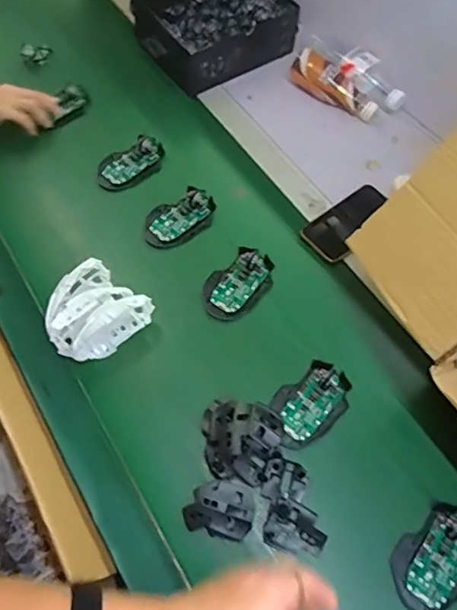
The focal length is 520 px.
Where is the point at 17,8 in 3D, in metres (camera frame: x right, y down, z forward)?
(-0.462, -0.648, 1.120)

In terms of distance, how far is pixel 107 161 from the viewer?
31.82 inches

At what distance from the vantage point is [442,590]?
21.24 inches

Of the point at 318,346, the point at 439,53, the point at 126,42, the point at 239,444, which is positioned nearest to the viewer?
the point at 239,444

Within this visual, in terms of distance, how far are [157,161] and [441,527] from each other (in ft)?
2.081

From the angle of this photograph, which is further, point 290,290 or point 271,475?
point 290,290

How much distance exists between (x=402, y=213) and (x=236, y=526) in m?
0.384

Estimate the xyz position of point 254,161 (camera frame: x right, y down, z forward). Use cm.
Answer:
(4.2, -23.2, 83.2)

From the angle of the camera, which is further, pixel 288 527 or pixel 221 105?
pixel 221 105

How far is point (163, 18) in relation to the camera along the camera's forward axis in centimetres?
91.4

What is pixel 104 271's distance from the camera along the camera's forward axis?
692 mm

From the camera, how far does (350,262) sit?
73.8 centimetres

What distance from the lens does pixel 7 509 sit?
2.524 ft

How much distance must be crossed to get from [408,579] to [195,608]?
299 millimetres

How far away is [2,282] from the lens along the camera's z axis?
715 millimetres

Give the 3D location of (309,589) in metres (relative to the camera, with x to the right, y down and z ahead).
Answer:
(0.063, 0.218, 0.399)

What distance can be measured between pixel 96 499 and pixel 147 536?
74 mm

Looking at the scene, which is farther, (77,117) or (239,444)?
(77,117)

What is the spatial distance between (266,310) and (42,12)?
2.817ft

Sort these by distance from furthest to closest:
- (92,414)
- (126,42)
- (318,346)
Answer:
(126,42) → (318,346) → (92,414)

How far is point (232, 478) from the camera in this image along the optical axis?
58.8cm

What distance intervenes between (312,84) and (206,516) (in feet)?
2.298

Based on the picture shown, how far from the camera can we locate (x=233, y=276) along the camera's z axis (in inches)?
27.93
